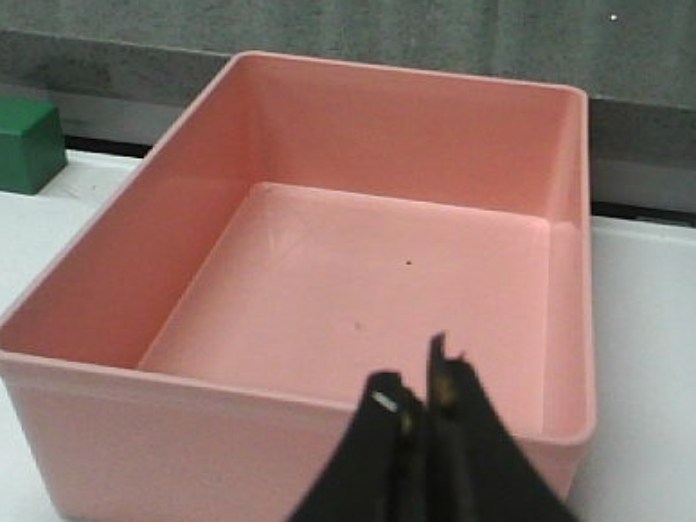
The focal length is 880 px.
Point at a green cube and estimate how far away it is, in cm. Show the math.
Pixel: (9, 141)
Edges: (2, 95), (21, 191)
Apparent size = √((21 - 2)² + (191 - 95)²) = 98 px
True size ≈ 7.2 cm
Distance from the camera = focal length · true size / apparent size = 880 · 7.2 / 98 = 64.7 cm
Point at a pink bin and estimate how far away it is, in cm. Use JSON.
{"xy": [333, 213], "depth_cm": 61.8}
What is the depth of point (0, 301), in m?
0.527
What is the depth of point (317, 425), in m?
0.334
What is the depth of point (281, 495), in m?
0.362
